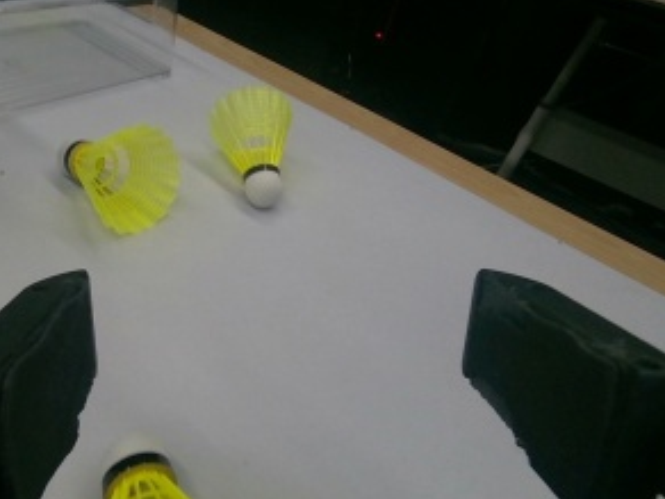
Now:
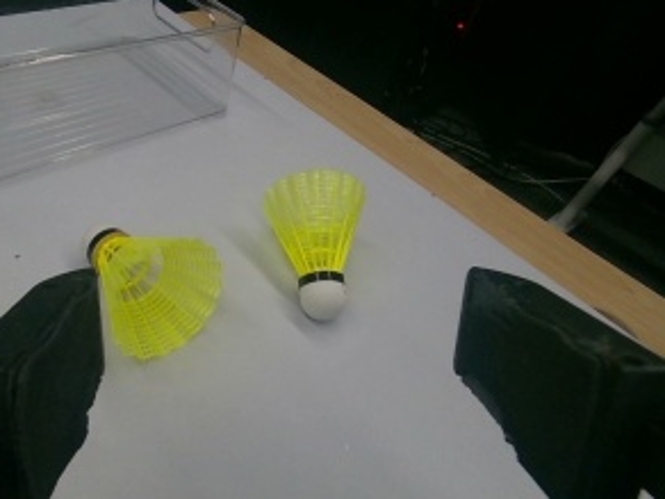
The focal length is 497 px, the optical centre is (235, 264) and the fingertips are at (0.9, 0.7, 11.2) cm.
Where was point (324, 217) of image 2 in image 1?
[258, 124]
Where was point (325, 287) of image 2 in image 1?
[264, 177]
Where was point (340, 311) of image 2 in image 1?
[279, 197]
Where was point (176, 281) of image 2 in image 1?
[141, 178]
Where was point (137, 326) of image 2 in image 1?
[113, 213]
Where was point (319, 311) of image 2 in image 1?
[262, 197]
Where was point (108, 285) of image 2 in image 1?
[86, 185]
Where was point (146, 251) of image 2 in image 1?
[115, 153]
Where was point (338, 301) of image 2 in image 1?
[276, 188]
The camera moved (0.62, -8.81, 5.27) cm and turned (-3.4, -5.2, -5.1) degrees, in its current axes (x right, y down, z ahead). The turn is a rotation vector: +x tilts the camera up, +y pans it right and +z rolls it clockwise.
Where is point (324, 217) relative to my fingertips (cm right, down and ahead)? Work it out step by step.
In image 1: (258, 124)
Lens distortion: small
Without the rotation = (258, 124) rotated by (3.4, 5.2, 5.1) degrees = (318, 95)
Disparity in y = 95 - 217 = -122 px
Pixels from centre = 95 - 264 = -169 px
Depth = (focal length * move down - pixels from centre * move ahead) / disparity = (497 * (-8.81) - (-169) * 5.27) / (-122) = (-4378.57 - (-890.63)) / (-122) = -3487.94 / (-122) = 28.6 cm
Right of the camera = (x - centre x) * depth / focal length = (324 - 235) * 28.6 / 497 = 5.1 cm
Down from the camera = (y - centre y) * depth / focal length = (217 - 264) * 28.6 / 497 = -2.7 cm
Offset = (right, down, depth) - fingertips = (5.1, -2.7, 28.6) - (0.9, 0.7, 11.2) = (4.2, -3.4, 17.4) cm
Would closing now pinch that exact spot? no
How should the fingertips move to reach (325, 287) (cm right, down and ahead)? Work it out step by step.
In image 1: (264, 177)
Lens distortion: small
Without the rotation = (264, 177) rotated by (3.4, 5.2, 5.1) degrees = (319, 150)
Disparity in y = 150 - 287 = -137 px
Pixels from centre = 150 - 264 = -114 px
Depth = (focal length * move down - pixels from centre * move ahead) / disparity = (497 * (-8.81) - (-114) * 5.27) / (-137) = (-4378.57 - (-600.78)) / (-137) = -3777.79 / (-137) = 27.6 cm
Right of the camera = (x - centre x) * depth / focal length = (325 - 235) * 27.6 / 497 = 5.0 cm
Down from the camera = (y - centre y) * depth / focal length = (287 - 264) * 27.6 / 497 = 1.3 cm
Offset = (right, down, depth) - fingertips = (5.0, 1.3, 27.6) - (0.9, 0.7, 11.2) = (4.1, 0.6, 16.4) cm
Would closing now pinch that exact spot? no
